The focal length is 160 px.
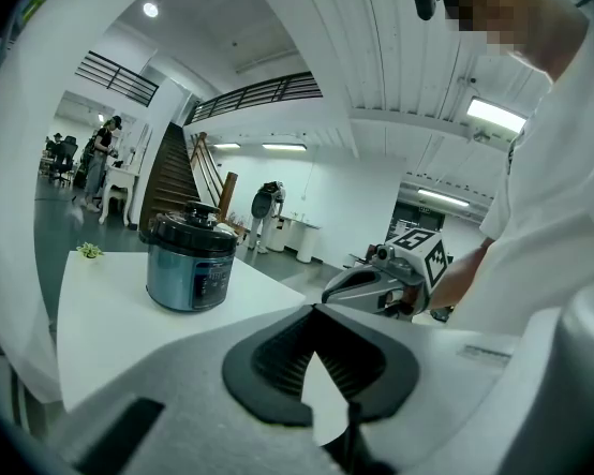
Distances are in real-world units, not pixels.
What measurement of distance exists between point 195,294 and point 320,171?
3637mm

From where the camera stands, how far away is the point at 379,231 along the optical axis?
2.977 meters

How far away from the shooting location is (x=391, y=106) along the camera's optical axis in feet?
5.210

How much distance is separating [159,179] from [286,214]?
2861 millimetres

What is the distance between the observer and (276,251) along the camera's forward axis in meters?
3.490

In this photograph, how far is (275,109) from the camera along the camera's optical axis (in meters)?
2.648

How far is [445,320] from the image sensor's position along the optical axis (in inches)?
92.87

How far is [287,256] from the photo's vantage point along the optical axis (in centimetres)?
333.5

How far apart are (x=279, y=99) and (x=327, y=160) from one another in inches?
66.90

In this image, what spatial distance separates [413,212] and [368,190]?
108.66 inches

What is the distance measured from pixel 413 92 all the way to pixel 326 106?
1383 millimetres

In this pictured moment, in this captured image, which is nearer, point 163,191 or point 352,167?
point 163,191

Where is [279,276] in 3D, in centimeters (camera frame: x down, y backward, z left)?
(55.4, -229.1, 25.5)

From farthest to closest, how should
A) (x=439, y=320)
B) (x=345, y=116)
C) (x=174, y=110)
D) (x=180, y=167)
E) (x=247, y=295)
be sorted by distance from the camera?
(x=174, y=110) > (x=180, y=167) > (x=439, y=320) > (x=345, y=116) > (x=247, y=295)

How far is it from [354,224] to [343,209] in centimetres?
39.1

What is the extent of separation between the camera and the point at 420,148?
2.135m

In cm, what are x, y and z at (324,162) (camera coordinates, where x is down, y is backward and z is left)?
(-172.8, -345.8, -61.7)

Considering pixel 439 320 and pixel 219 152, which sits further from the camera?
pixel 219 152

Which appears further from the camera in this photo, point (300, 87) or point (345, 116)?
point (300, 87)

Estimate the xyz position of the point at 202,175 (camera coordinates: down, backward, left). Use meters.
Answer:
(-1.446, -3.410, 2.266)

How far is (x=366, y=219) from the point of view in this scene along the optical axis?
308.2 centimetres

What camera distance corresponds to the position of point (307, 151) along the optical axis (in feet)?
11.948

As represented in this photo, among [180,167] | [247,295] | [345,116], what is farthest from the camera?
[180,167]
